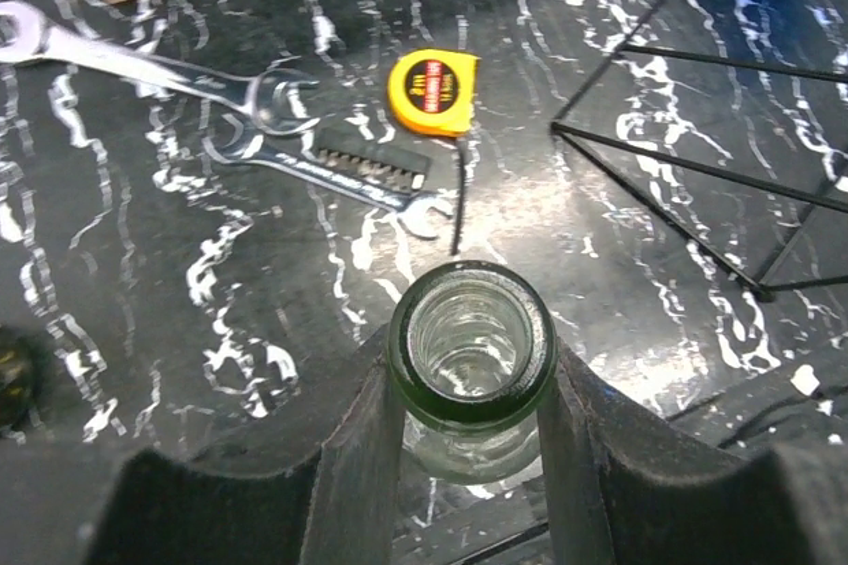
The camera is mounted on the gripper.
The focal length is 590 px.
estimated width of the yellow tape measure - 5.8 centimetres.
range to the yellow tape measure - 40.6 centimetres.
